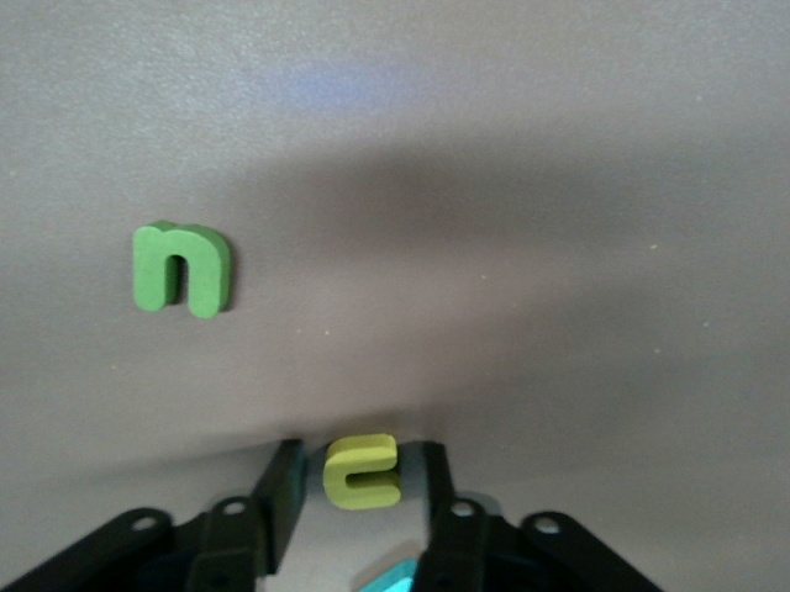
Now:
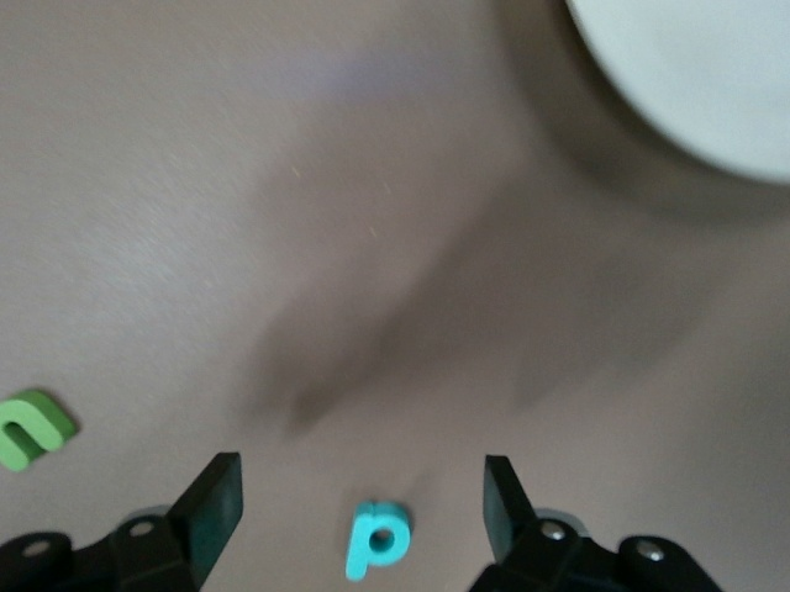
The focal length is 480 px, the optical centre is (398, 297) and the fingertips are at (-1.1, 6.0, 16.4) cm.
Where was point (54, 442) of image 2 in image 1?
[206, 307]
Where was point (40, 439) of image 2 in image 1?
[194, 296]
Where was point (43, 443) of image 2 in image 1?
[195, 304]
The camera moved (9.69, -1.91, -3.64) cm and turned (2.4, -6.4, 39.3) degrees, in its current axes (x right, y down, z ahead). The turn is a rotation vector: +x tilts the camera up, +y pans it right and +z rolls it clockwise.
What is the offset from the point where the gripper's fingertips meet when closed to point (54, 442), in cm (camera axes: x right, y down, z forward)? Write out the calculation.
In image 1: (206, 307)
Lens distortion: small
Corrected for the turn = (206, 307) rotated by (-2.4, 6.4, -39.3) degrees = (315, 424)
Disparity in x = 315 − 54 = 261 px
Pixels from centre = 315 − 398 = -83 px
Depth = (focal length × move right − pixels from centre × move ahead) ÷ disparity = (480 × 9.69 − (-83) × (-3.64)) ÷ 261 = (4651.2 − 302.12) ÷ 261 = 4349.08 ÷ 261 = 16.7 cm
Right of the camera = (x − centre x) × depth ÷ focal length = (54 − 398) × 16.7 ÷ 480 = -12.0 cm
Down from the camera = (y − centre y) × depth ÷ focal length = (442 − 297) × 16.7 ÷ 480 = 5.0 cm
From the fingertips = (right, down, depth) − fingertips = (-12.0, 5.0, 16.7) − (-1.1, 6.0, 16.4) = (-10.9, -1.0, 0.3) cm
Between the fingers? no
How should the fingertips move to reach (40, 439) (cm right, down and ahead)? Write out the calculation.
In image 1: (194, 296)
Lens distortion: small
Corrected for the turn = (194, 296) rotated by (-2.4, 6.4, -39.3) degrees = (300, 423)
Disparity in x = 300 − 40 = 260 px
Pixels from centre = 300 − 398 = -98 px
Depth = (focal length × move right − pixels from centre × move ahead) ÷ disparity = (480 × 9.69 − (-98) × (-3.64)) ÷ 260 = (4651.2 − 356.72) ÷ 260 = 4294.48 ÷ 260 = 16.5 cm
Right of the camera ≈ -12.5 cm
Down from the camera ≈ 5.0 cm
From the fingertips = (right, down, depth) − fingertips = (-12.5, 5.0, 16.5) − (-1.1, 6.0, 16.4) = (-11.4, -1.0, 0.1) cm
Between the fingers? no
